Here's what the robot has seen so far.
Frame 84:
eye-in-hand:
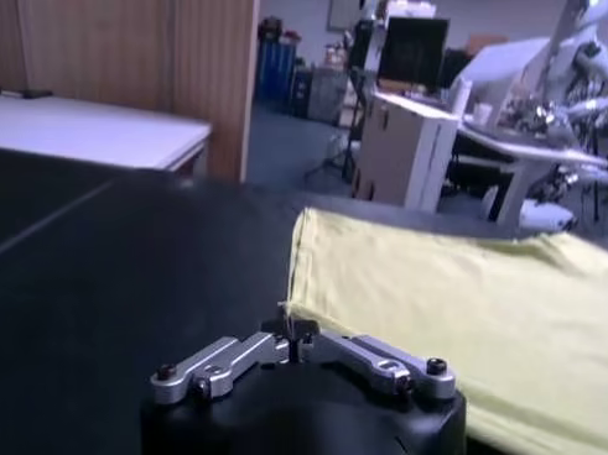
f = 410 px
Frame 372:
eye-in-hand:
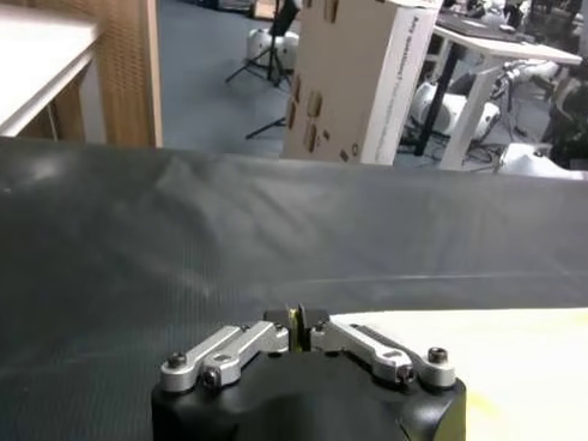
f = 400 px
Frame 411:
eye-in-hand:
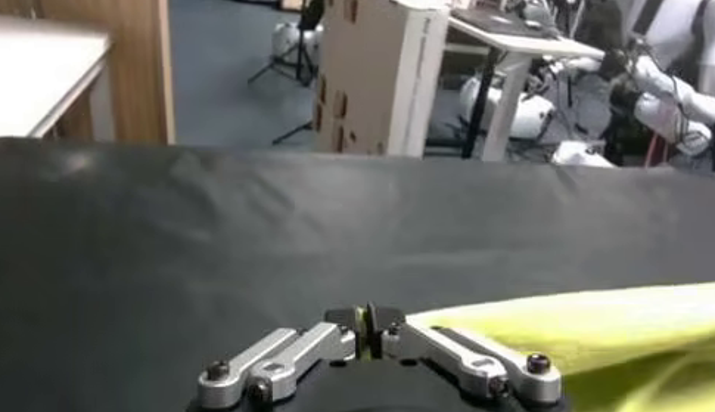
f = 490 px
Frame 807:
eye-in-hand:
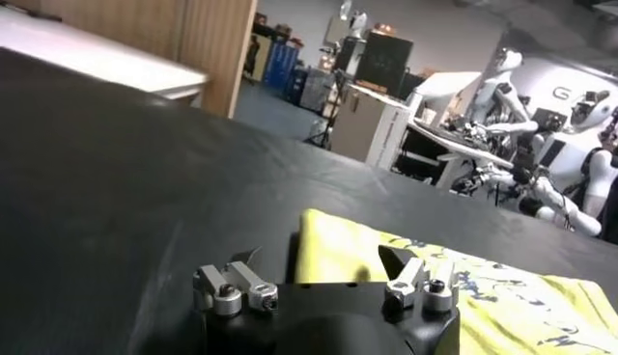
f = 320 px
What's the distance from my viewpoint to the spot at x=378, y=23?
Approximately 714.6 cm

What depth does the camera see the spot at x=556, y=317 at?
Approximately 24.9 cm

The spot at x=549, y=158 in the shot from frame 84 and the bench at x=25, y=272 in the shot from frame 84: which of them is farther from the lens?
The spot at x=549, y=158 in the shot from frame 84

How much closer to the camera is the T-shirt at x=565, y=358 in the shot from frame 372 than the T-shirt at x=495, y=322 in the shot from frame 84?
19.7 cm

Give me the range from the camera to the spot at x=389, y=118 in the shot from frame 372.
Approximately 106.4 cm

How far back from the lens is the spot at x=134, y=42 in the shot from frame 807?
Approximately 128.8 cm

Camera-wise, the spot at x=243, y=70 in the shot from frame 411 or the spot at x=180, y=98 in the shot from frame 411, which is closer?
The spot at x=180, y=98 in the shot from frame 411

